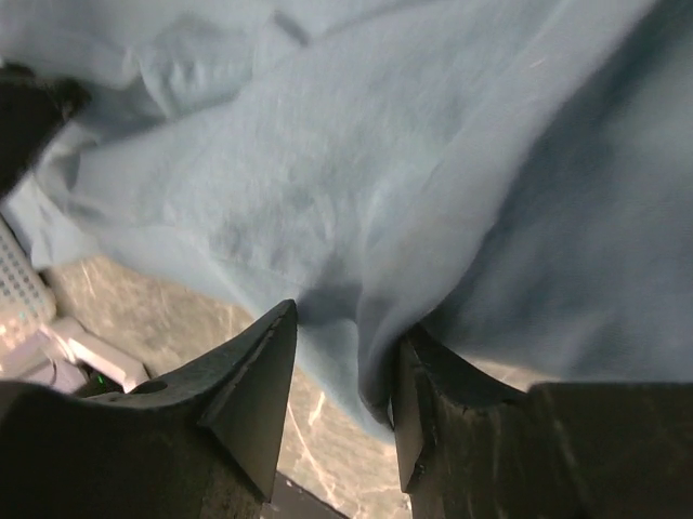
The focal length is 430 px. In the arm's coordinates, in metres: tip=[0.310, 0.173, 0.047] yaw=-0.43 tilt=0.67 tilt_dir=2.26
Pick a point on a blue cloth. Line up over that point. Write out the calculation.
Blue cloth: at (468, 167)
Where the gripper would land: (351, 300)
Gap right in the image ≈ 0.033 m
Gap up in the image ≈ 0.056 m
Image right, in the arm's axes = (cos(yaw), sin(yaw)) = (cos(-0.43), sin(-0.43)) = (0.909, -0.417)
Image up, in the arm's axes = (-sin(yaw), cos(yaw)) = (0.417, 0.909)
Move = gap right × image right + gap up × image up = 0.033 × (0.909, -0.417) + 0.056 × (0.417, 0.909) = (0.053, 0.037) m
Target = tip + move = (0.310, 0.173) + (0.053, 0.037) = (0.363, 0.210) m
Distance to move = √(0.053² + 0.037²) = 0.065 m
Lined up before moving (within 0.02 m)? 0.065 ≥ 0.02, so no
